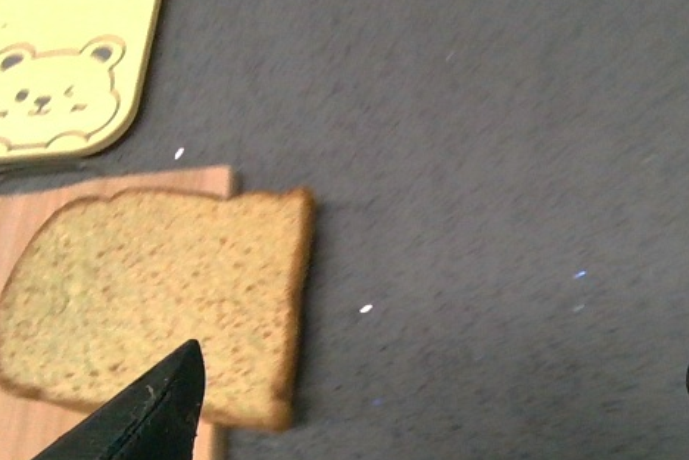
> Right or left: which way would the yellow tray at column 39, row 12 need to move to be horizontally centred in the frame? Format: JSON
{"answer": "right"}
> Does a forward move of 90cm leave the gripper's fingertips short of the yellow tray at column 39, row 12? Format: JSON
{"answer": false}
